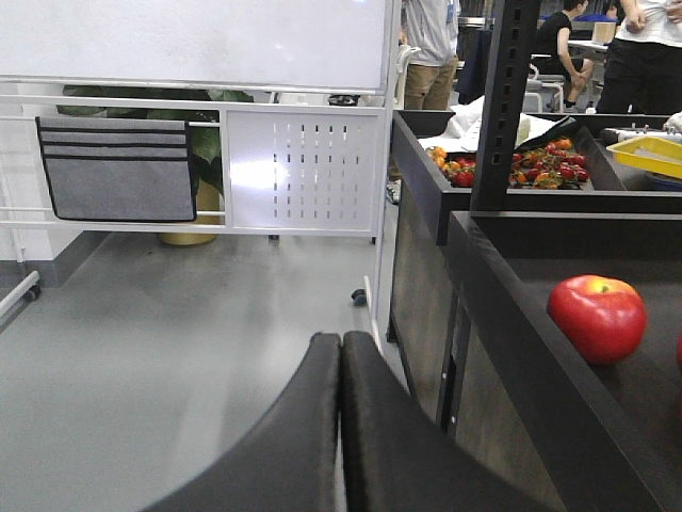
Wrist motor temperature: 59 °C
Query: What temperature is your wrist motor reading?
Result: My wrist motor is reading 59 °C.
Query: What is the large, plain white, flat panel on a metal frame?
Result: It looks like a whiteboard.
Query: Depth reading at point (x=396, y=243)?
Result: 1.64 m
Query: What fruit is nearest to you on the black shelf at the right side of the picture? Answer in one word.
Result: Apple
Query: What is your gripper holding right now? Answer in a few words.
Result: Nothing at all
